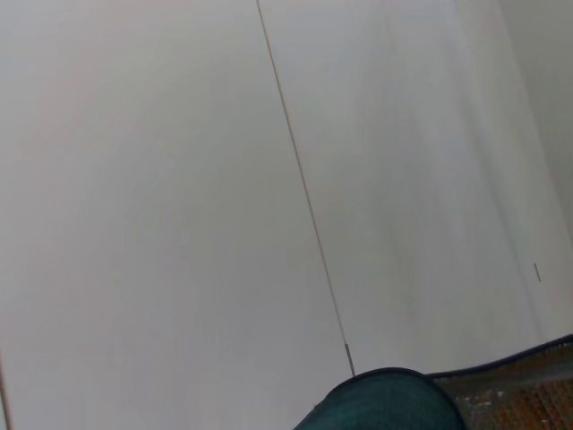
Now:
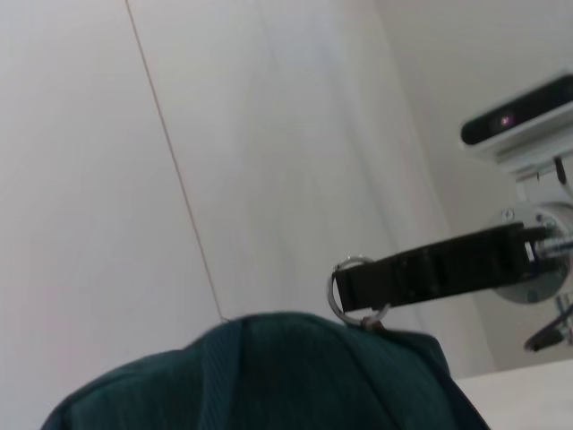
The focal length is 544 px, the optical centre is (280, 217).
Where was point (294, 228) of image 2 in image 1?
[408, 219]
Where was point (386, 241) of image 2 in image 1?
[502, 237]
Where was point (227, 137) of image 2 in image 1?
[345, 120]
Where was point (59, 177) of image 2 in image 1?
[188, 156]
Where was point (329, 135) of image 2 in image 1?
[446, 121]
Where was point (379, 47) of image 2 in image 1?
[499, 29]
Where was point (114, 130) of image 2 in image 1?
[238, 110]
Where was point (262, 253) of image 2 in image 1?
[376, 242]
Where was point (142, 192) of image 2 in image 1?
[263, 174]
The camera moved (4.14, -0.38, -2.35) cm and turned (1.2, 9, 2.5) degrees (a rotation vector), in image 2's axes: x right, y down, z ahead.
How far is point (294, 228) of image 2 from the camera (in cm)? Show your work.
In image 1: (408, 219)
Lens distortion: small
Without the rotation = (408, 219) rotated by (-1.2, -9, -2.5) degrees = (321, 227)
Parallax in x = 321 − 294 = 27 px
Pixels from centre = 321 − 280 = 41 px
Depth = (focal length × move right − pixels from centre × move ahead) / parallax = (544 × 4.14 − 41 × (-2.35)) / 27 = (2252.16 − (-96.35)) / 27 = 2348.51 / 27 = 87.0 cm
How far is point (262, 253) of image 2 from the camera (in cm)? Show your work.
In image 1: (376, 242)
Lens distortion: small
Without the rotation = (376, 242) rotated by (-1.2, -9, -2.5) degrees = (291, 251)
Parallax in x = 291 − 262 = 29 px
Pixels from centre = 291 − 280 = 11 px
Depth = (focal length × move right − pixels from centre × move ahead) / parallax = (544 × 4.14 − 11 × (-2.35)) / 29 = (2252.16 − (-25.85)) / 29 = 2278.01 / 29 = 78.6 cm
